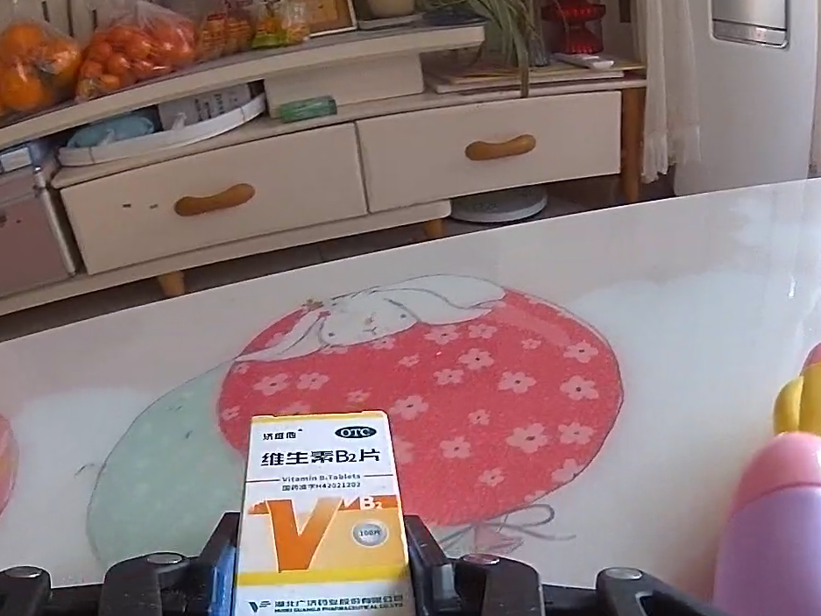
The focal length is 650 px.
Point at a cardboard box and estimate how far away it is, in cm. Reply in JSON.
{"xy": [322, 602], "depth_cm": 10.1}
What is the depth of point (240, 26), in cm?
101.2
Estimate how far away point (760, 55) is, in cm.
90.6
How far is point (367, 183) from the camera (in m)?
1.101
